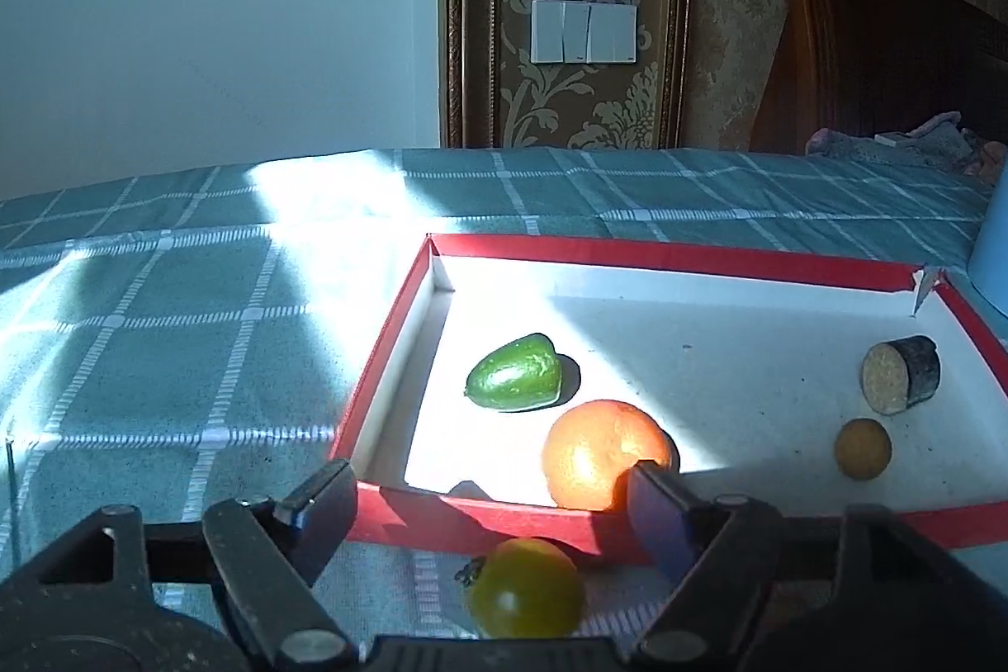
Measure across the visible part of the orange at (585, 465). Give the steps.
Physical size ≈ 4.5 cm
Edge pixels: (548, 492), (652, 418)
Apparent size = sqrt((652 - 548)^2 + (492 - 418)^2) = 128 px
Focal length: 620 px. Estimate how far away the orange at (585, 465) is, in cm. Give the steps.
Distance = focal length * physical size / apparent size = 620 * 4.5 / 128 = 21.8 cm
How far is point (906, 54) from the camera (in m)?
1.04
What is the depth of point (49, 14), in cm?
54.6
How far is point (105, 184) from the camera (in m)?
0.52
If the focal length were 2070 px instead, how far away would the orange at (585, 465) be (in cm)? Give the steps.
Distance = focal length * physical size / apparent size = 2070 * 4.5 / 128 = 72.8 cm
